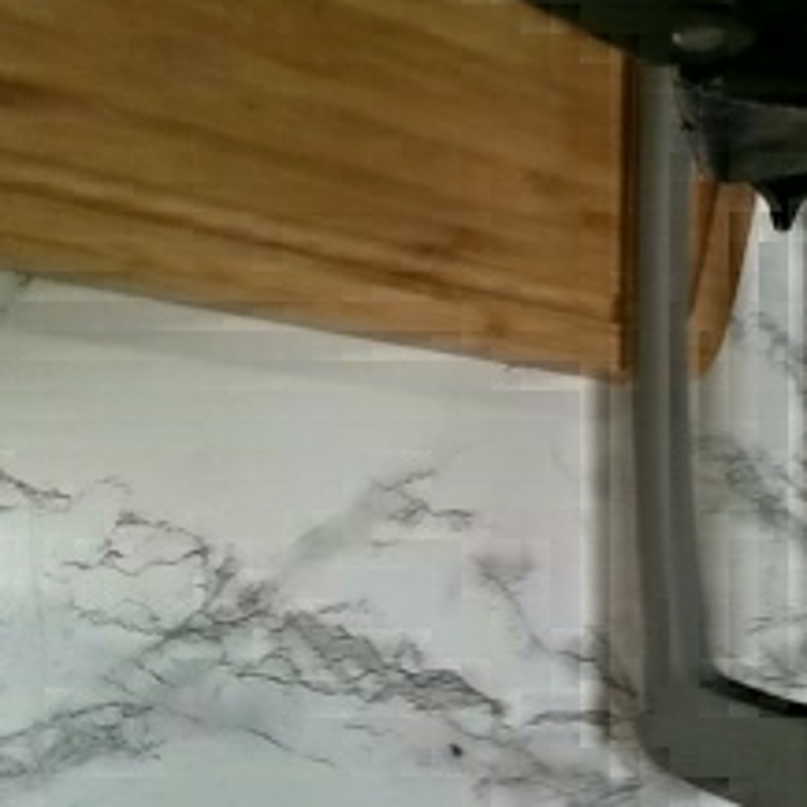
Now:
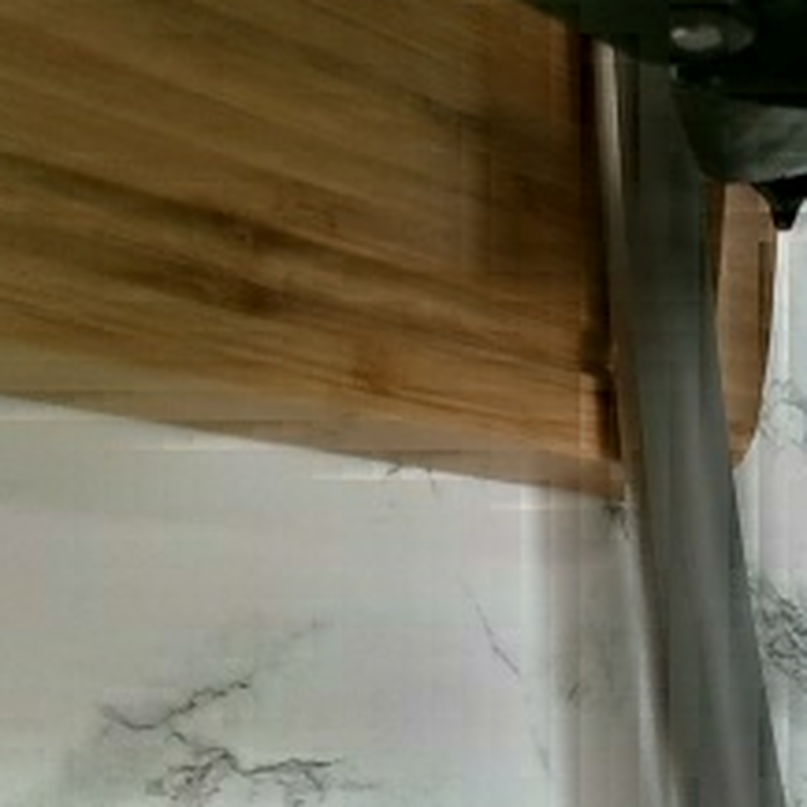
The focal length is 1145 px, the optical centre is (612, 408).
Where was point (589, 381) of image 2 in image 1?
[616, 326]
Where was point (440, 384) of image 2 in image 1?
[532, 331]
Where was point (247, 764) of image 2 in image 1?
[434, 510]
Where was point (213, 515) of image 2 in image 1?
[419, 391]
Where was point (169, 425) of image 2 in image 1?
[399, 346]
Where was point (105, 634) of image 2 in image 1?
[370, 445]
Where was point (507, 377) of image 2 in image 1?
[568, 326]
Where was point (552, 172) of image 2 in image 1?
[603, 206]
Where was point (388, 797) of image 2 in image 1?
[500, 533]
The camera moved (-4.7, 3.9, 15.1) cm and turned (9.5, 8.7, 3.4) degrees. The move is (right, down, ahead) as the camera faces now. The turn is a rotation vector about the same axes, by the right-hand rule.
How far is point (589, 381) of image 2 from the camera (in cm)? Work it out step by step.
Match in image 1: (616, 326)
Lens distortion: small
With the camera's turn undone = (616, 326) rotated by (-9.5, -8.7, -3.4) degrees = (441, 522)
Shift in x = 441 − 589 = -148 px
Pixels from centre = 441 − 612 = -171 px
Depth = (focal length × move right − pixels from centre × move ahead) / shift = (1145 × (-4.7) − (-171) × 15.1) / (-148) = (-5381.5 − (-2582.1)) / (-148) = -2799.4 / (-148) = 18.9 cm
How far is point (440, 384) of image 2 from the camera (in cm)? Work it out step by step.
Match in image 1: (532, 331)
Lens distortion: small
With the camera's turn undone = (532, 331) rotated by (-9.5, -8.7, -3.4) degrees = (354, 532)
Shift in y = 532 − 384 = 148 px
Pixels from centre = 532 − 408 = 124 px
Depth = (focal length × move down − pixels from centre × move ahead) / shift = (1145 × 3.9 − 124 × 15.1) / 148 = (4465.5 − 1872.4) / 148 = 2593.1 / 148 = 17.5 cm
